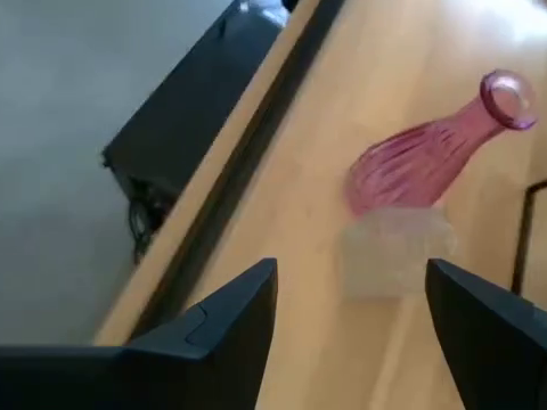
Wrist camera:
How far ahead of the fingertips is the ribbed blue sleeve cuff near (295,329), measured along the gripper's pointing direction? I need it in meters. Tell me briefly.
I can't spot any ribbed blue sleeve cuff.
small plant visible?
No.
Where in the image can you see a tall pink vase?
(439,148)
